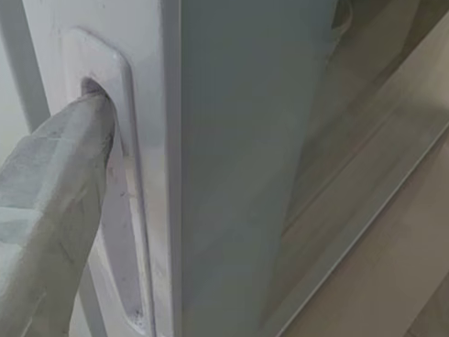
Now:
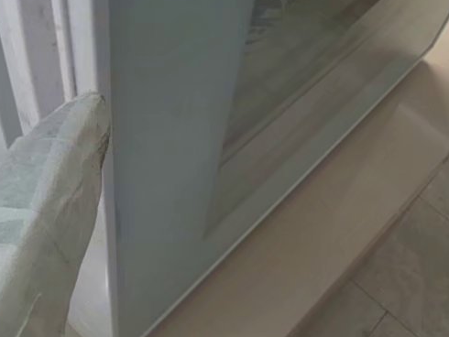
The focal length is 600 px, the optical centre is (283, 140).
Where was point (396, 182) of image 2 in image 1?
[445, 244]
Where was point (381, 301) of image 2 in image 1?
out of view
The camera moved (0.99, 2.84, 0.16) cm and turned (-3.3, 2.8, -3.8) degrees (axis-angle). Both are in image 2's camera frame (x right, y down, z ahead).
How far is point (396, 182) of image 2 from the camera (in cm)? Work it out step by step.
Same point in image 1: (445, 244)
Lens distortion: small
Corrected for the turn = (445, 244) rotated by (3.3, -2.8, 3.8) degrees = (407, 217)
Shift in y = 217 - 182 = 35 px
Pixels from centre = 217 - 140 = 77 px
Depth = (focal length * move down - pixels from centre * move ahead) / shift = (600 * 2.84 - 77 * 0.16) / 35 = (1704 - 12.32) / 35 = 1691.68 / 35 = 48.3 cm
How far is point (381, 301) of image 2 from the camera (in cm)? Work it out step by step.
Same point in image 1: out of view, so can't triangulate
Depth ~ 145.5 cm
